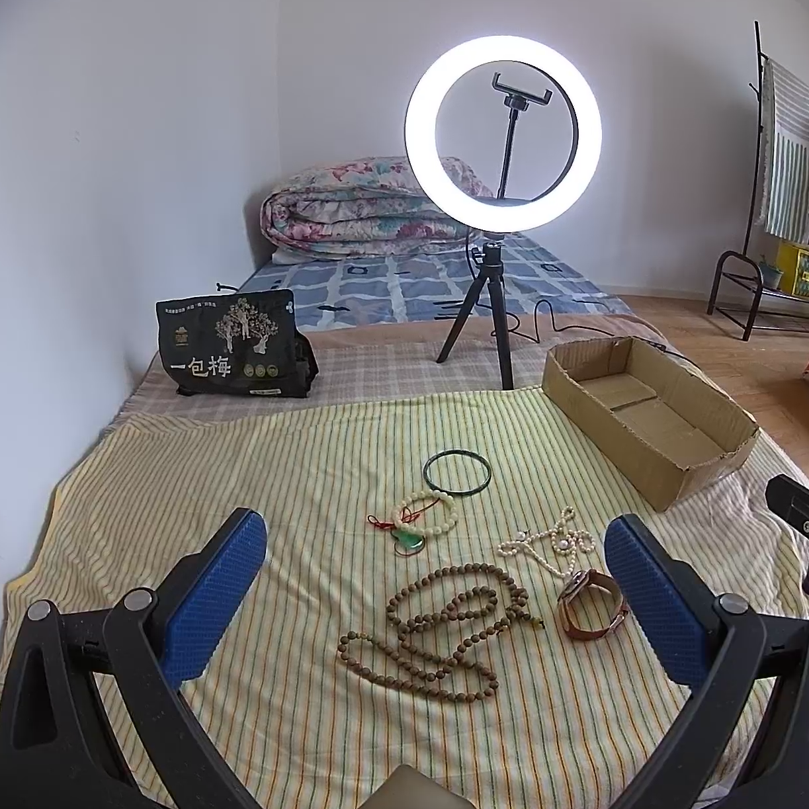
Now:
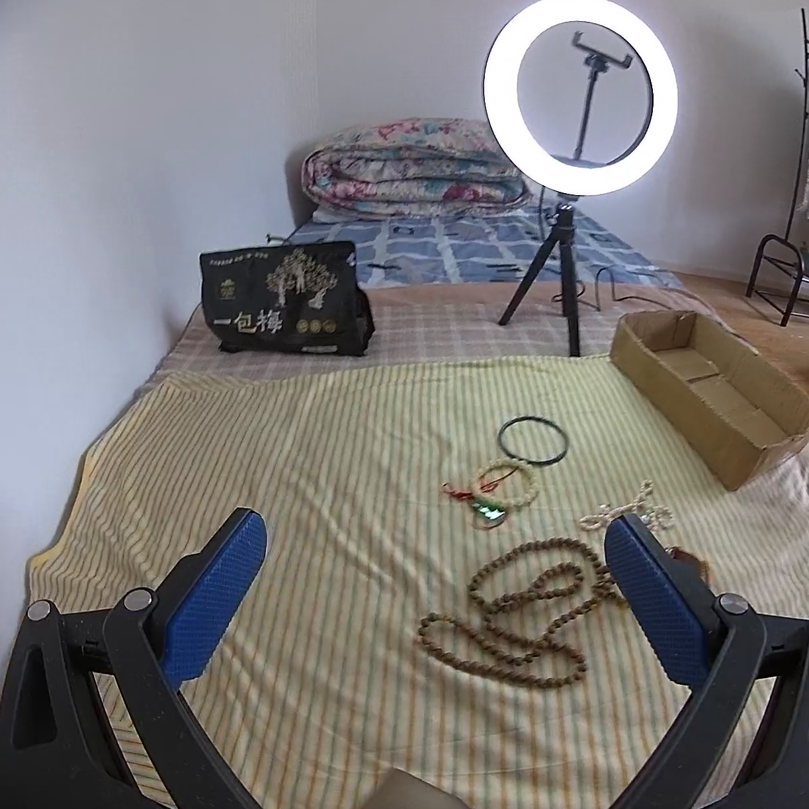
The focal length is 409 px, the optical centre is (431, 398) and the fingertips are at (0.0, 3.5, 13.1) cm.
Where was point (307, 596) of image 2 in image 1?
[244, 616]
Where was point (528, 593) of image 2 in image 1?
[441, 615]
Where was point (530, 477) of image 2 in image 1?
[451, 508]
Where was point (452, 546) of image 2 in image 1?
[373, 572]
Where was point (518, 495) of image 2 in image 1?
[437, 524]
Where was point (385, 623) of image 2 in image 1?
[310, 641]
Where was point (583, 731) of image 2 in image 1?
[495, 744]
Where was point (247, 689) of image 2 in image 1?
[191, 697]
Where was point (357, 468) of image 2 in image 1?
[292, 502]
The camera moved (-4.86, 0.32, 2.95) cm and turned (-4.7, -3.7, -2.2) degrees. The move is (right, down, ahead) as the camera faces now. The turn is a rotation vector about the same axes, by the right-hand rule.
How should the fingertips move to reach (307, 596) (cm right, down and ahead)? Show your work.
In image 1: (244, 616)
Lens distortion: too large to triangulate
Estimated depth ≈ 26.4 cm
Right of the camera ≈ -9.1 cm
Down from the camera ≈ 14.5 cm
Offset = (right, down, depth) - fingertips = (-9.1, 14.5, 26.4) - (0.0, 3.5, 13.1) = (-9.1, 11.0, 13.3) cm
Between the fingers? no
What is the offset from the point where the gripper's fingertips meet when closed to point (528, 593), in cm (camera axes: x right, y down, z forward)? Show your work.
In image 1: (441, 615)
Lens distortion: too large to triangulate
Estimated depth ≈ 25.7 cm
Right of the camera ≈ 6.8 cm
Down from the camera ≈ 13.7 cm
Offset = (right, down, depth) - fingertips = (6.8, 13.7, 25.7) - (0.0, 3.5, 13.1) = (6.8, 10.2, 12.6) cm
Between the fingers? no
